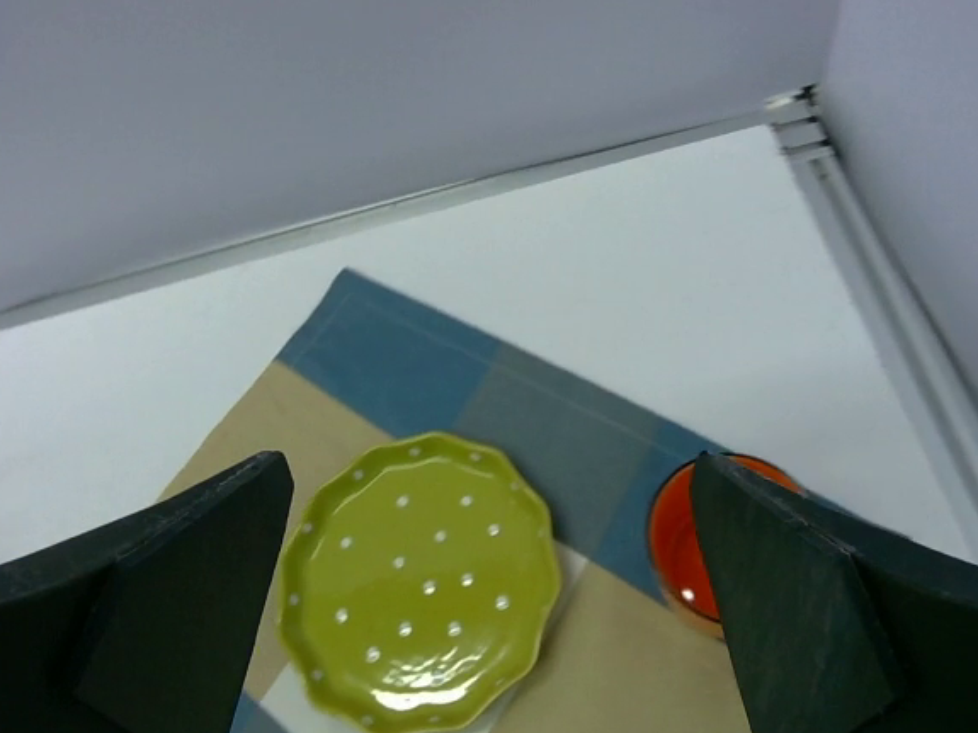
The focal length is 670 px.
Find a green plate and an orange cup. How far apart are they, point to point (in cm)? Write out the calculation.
Green plate: pixel (420, 573), depth ≈ 44.7 cm
Orange cup: pixel (670, 528), depth ≈ 35.6 cm
Gap across the image ≈ 15.1 cm
Depth gap = 44.7 - 35.6 = 9.1 cm
Straight-line distance = √(gap across the image² + depth gap²) = √(15.1² + 9.1²) = 17.6 cm
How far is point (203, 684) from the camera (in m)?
0.106
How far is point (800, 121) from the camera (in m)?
0.567
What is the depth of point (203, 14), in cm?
46.9
